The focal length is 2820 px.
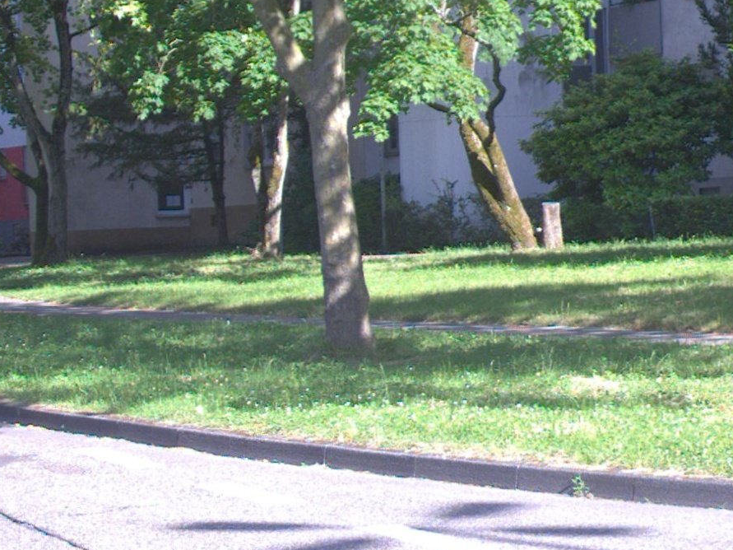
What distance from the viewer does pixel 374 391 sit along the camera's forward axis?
2028 centimetres

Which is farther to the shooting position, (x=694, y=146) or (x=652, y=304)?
(x=694, y=146)

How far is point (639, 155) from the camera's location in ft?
174

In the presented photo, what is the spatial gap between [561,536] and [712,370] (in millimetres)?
8955

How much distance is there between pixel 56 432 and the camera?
20419mm

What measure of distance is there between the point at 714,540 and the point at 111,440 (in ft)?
24.1

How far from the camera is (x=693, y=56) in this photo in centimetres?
5371

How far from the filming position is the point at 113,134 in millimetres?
76076

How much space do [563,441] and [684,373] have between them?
208 inches

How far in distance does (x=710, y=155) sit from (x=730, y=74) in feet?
7.41

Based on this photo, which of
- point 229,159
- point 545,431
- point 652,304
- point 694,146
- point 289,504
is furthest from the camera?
point 229,159

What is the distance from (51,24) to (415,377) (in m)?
49.3

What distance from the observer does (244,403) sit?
19.9 metres

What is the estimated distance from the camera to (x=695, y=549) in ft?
41.7

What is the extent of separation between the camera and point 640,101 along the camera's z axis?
53.3 m

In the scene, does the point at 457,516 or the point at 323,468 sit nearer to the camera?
the point at 457,516

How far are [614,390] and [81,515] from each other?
6.18 m

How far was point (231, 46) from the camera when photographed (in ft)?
150

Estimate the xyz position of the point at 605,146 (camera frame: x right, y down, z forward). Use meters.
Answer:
(4.59, -2.45, 53.99)

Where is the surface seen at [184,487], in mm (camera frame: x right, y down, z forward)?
(-1067, 1235, 16621)

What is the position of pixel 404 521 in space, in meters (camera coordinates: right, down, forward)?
(0.19, 1.23, 14.14)

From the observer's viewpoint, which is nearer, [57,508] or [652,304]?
[57,508]

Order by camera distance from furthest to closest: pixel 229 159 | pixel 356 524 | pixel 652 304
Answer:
pixel 229 159 → pixel 652 304 → pixel 356 524
